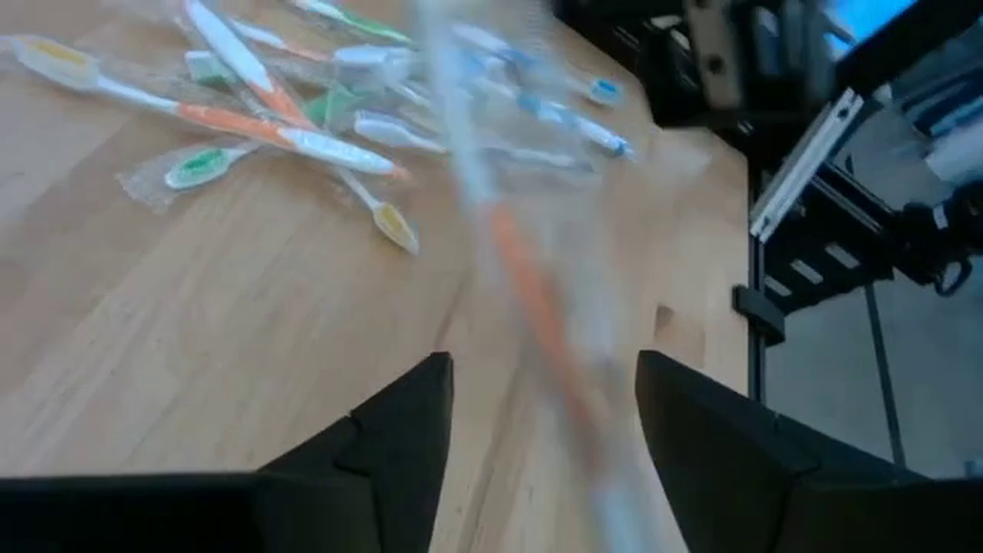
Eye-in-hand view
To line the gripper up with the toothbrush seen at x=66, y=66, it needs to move 22.0 centimetres left.
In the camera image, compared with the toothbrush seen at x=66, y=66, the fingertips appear lower.
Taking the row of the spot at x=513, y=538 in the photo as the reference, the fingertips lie above it.
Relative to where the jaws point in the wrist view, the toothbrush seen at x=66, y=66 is 7.2 centimetres up.
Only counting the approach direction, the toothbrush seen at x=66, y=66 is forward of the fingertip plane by 16.5 centimetres.
